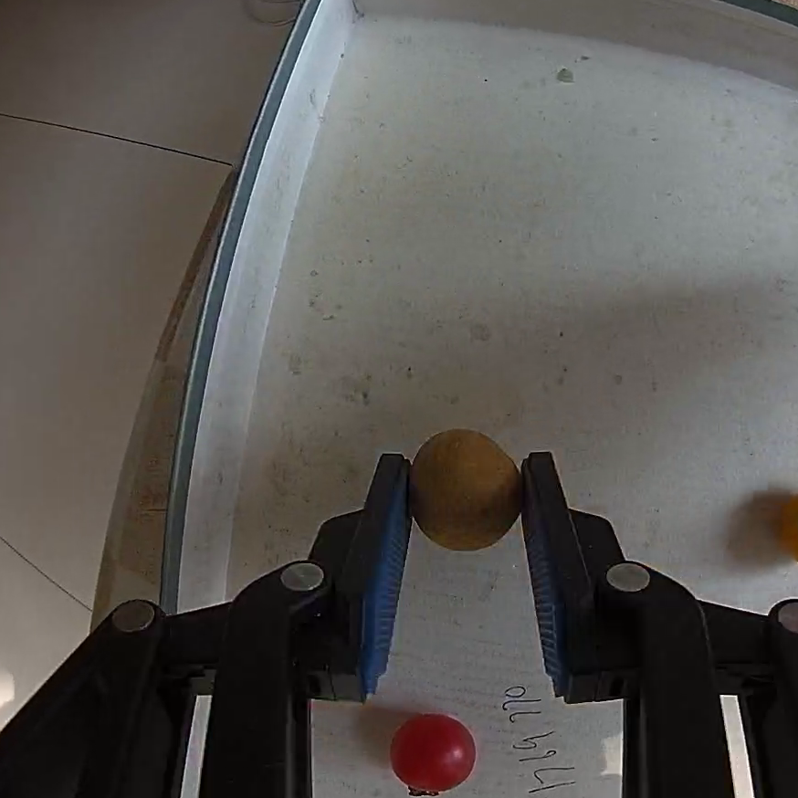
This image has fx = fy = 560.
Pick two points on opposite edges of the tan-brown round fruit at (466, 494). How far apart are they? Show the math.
Physical size ≈ 2.6 cm
Edge pixels: (466, 429), (466, 551)
Apparent size = 551 - 429 = 122 px
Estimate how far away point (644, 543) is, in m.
0.13
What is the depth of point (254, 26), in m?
0.87
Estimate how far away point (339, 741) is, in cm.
12.3
